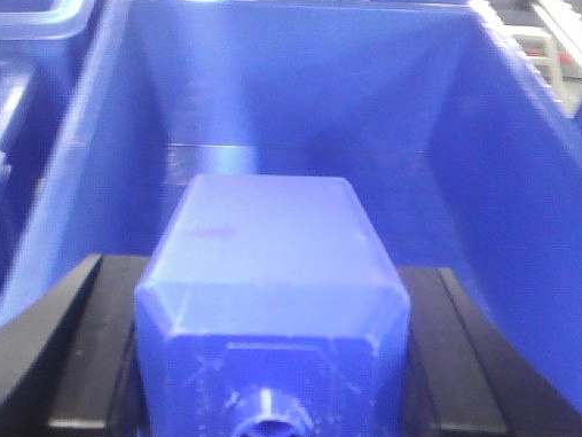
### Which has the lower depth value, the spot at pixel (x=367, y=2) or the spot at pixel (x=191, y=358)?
the spot at pixel (x=191, y=358)

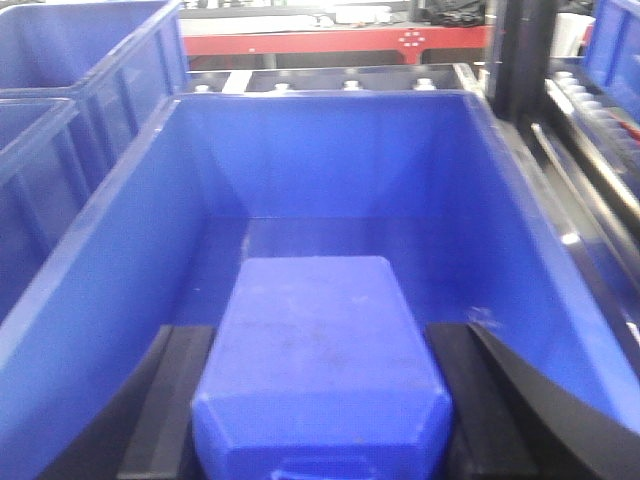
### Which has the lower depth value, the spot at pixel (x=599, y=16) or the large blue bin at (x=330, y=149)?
the large blue bin at (x=330, y=149)

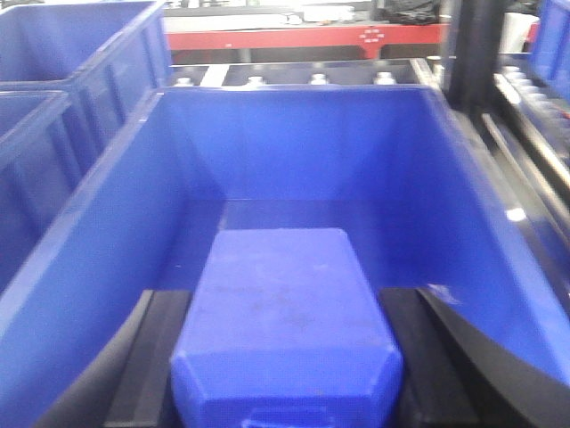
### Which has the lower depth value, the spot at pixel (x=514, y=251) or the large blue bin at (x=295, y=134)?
the spot at pixel (x=514, y=251)

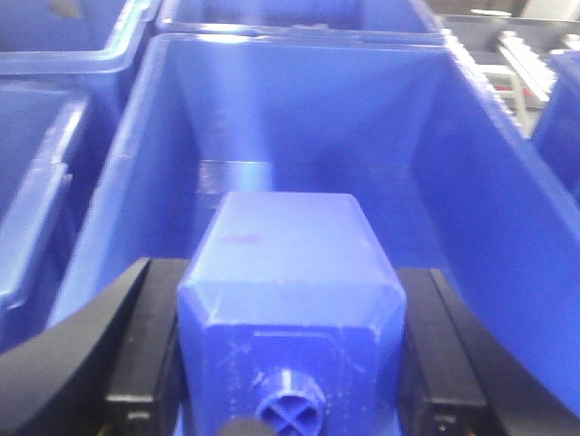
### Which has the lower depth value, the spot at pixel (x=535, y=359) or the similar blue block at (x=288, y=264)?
the similar blue block at (x=288, y=264)

